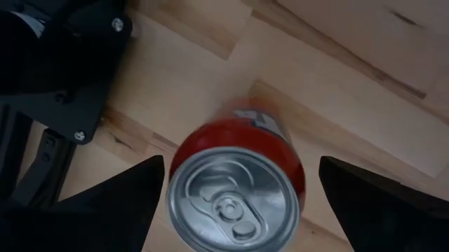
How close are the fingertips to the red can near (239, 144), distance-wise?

1.9 centimeters.

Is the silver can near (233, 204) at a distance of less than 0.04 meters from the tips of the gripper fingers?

Yes.

